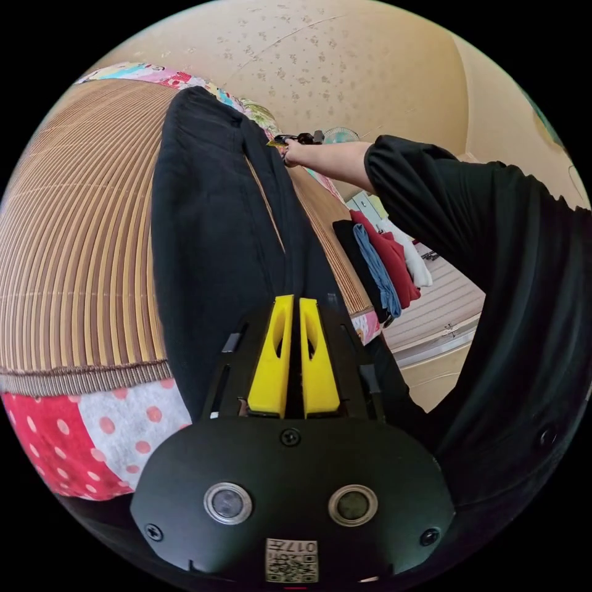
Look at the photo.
I'd like to know how much farther the surface at 409,319 is than the surface at 345,361 from where the camera is.
a. 122.1 centimetres
b. 64.2 centimetres
c. 232.1 centimetres
d. 441.3 centimetres
Answer: c
Which of these two is further from the camera: the surface at 375,261, the surface at 359,316?
a. the surface at 359,316
b. the surface at 375,261
Answer: b
closest to cam between the surface at 377,355 and the surface at 436,280?
a. the surface at 436,280
b. the surface at 377,355
Answer: b
What distance is the surface at 375,242 from the camera at?
a. 25.1 centimetres
b. 54.4 centimetres
Answer: b
What is the true 3D distance from the surface at 375,261 to the surface at 409,319?
a. 838.7 centimetres
b. 243.1 centimetres
c. 1557.8 centimetres
d. 451.5 centimetres
Answer: b
